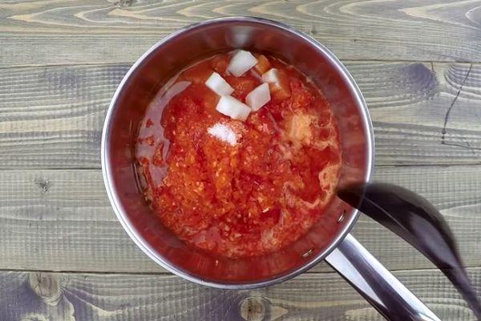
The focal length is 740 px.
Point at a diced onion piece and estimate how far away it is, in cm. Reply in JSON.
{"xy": [232, 107], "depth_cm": 50.4}
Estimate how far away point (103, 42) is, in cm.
55.0
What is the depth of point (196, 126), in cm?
50.7
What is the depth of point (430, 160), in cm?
55.2
